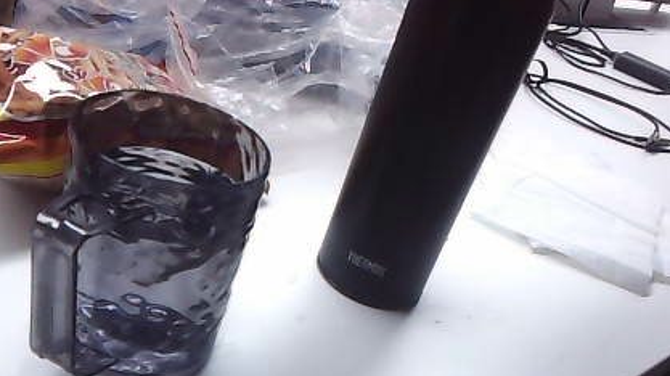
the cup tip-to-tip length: 0.119 meters
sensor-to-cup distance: 0.260 meters
